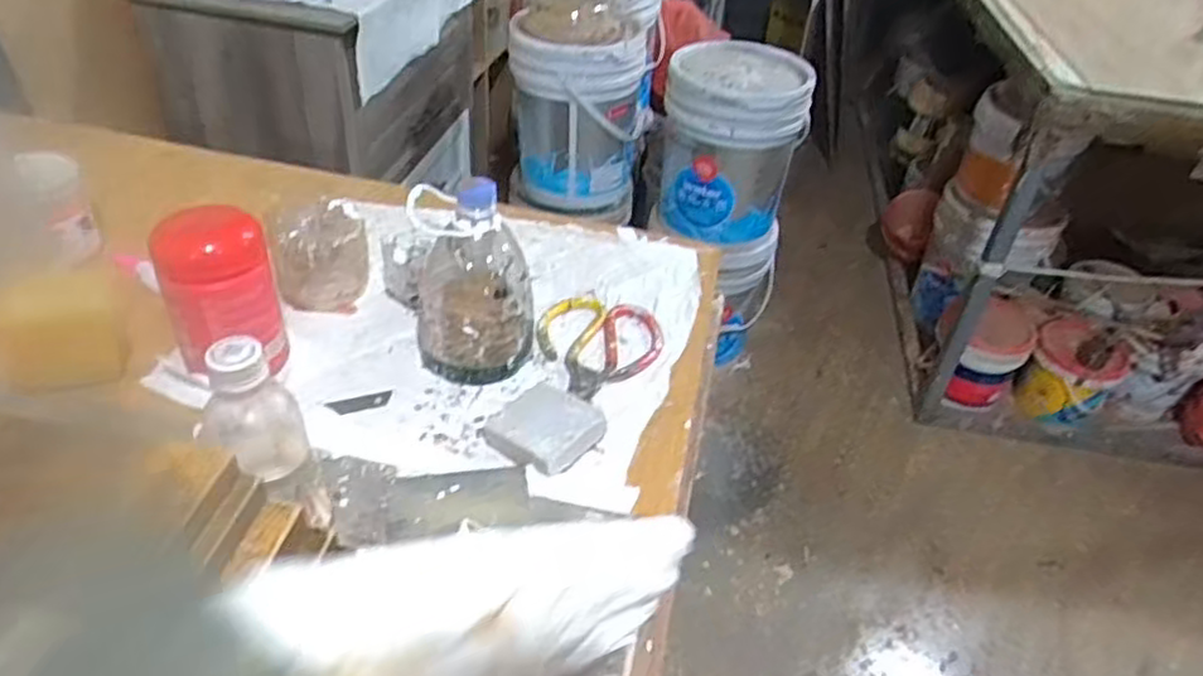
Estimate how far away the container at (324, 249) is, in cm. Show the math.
Edges: (321, 199), (321, 312)
Real size ≈ 10.5 cm
Size in pixels = 312 - 199 = 113 px
Focal length ≈ 790 px
Distance = focal length × real size / size in pixels = 790 × 10.5 / 113 = 73.4 cm
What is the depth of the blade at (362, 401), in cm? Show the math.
Edges: (325, 406), (392, 393)
Real size ≈ 5.7 cm
Size in pixels = √((392 - 325)² + (406 - 393)²) = 68 px
Distance = focal length × real size / size in pixels = 790 × 5.7 / 68 = 66.2 cm
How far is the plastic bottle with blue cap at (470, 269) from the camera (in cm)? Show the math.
Edges: (466, 180), (483, 385)
Real size ≈ 17.5 cm
Size in pixels = √((483 - 466)² + (385 - 180)²) = 206 px
Distance = focal length × real size / size in pixels = 790 × 17.5 / 206 = 67.1 cm
